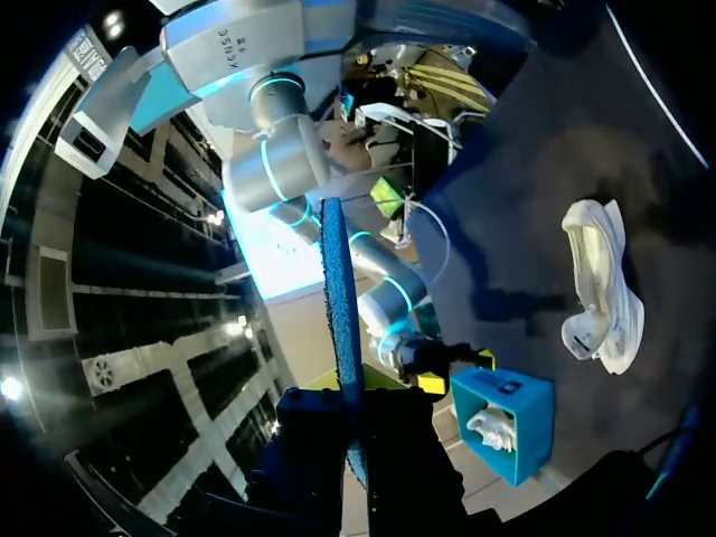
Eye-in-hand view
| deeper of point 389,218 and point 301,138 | point 389,218 |
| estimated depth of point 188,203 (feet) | 16.4 |
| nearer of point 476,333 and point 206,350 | point 476,333 |
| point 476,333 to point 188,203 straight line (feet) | 22.5 |
